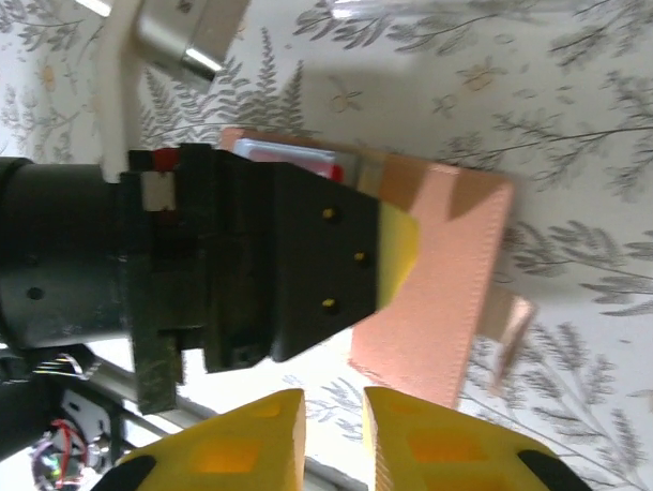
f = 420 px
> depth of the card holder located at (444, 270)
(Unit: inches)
The camera is 6.6 inches from the card holder located at (444, 270).
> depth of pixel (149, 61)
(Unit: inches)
The camera is 4.6 inches from pixel (149, 61).
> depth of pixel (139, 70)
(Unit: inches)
The camera is 4.5 inches from pixel (139, 70).
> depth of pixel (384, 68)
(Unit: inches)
The camera is 7.5 inches from pixel (384, 68).
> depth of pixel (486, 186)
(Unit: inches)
The camera is 5.9 inches from pixel (486, 186).
